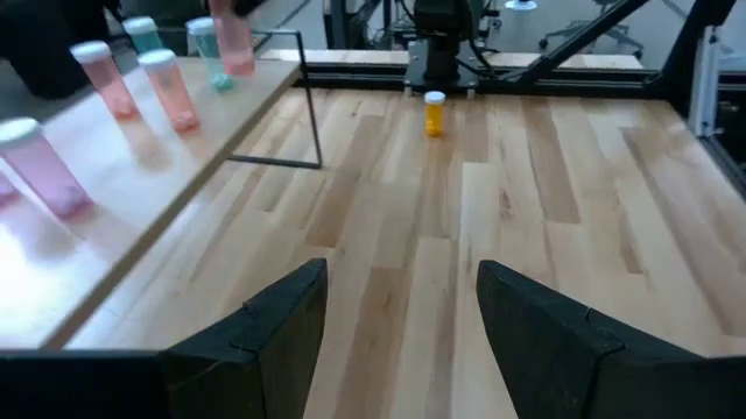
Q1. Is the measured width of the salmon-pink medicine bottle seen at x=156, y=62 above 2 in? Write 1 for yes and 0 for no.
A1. 0

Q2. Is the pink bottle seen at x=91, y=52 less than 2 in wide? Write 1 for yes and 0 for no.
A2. 1

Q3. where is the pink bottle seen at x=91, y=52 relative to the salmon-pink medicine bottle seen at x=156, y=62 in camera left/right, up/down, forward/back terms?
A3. Left: 2.5 in, then up: 0.6 in, then forward: 0.7 in

